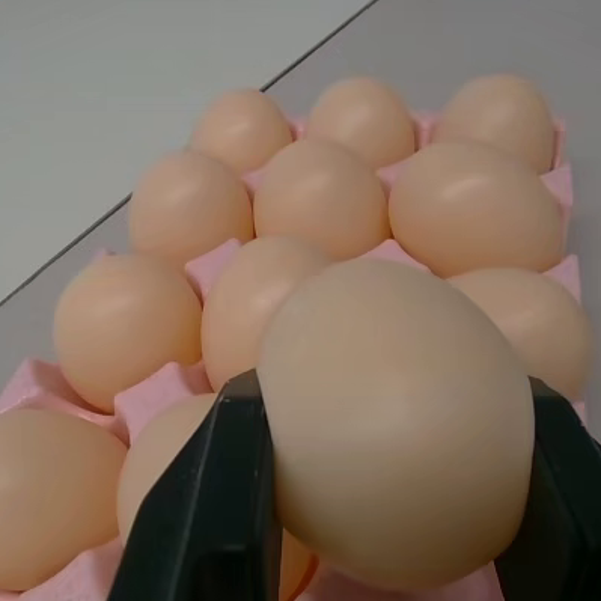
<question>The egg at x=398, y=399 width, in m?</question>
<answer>About 0.032 metres.</answer>
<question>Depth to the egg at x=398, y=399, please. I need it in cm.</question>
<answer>6.7 centimetres.</answer>
